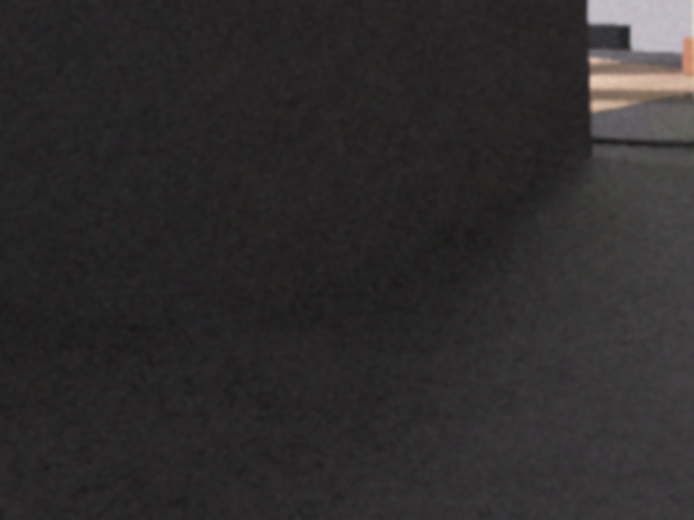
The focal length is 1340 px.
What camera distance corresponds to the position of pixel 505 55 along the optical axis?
812 millimetres

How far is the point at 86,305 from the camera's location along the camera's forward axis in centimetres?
66.6

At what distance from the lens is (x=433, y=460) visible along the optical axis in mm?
474

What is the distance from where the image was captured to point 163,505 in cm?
46.0

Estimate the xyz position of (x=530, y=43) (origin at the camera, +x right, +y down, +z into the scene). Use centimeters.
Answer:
(11.6, -13.7, 83.7)

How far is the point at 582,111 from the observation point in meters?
0.909

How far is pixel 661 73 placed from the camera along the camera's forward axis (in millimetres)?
1261

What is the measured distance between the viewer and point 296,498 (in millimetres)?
455

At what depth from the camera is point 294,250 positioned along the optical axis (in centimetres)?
65.8

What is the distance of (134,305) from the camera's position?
2.123ft
